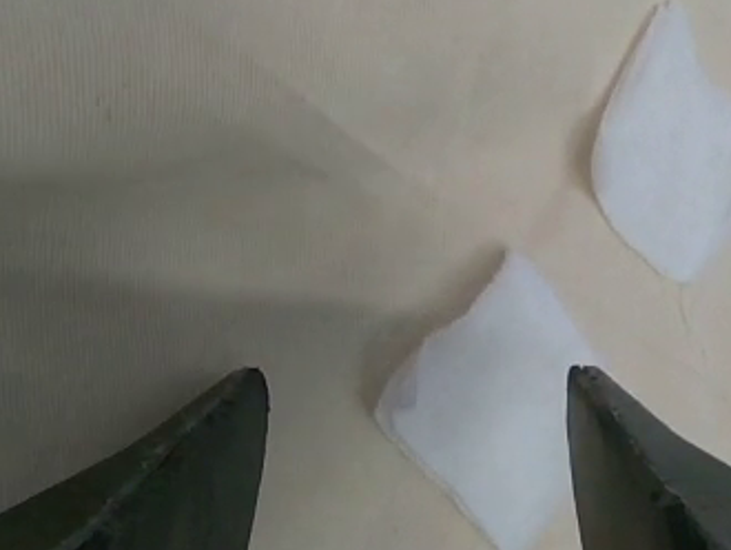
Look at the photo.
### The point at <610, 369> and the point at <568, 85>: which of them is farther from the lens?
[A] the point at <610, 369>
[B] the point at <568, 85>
A

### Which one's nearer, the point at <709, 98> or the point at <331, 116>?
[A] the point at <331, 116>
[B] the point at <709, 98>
A

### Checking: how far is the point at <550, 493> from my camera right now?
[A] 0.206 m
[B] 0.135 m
A

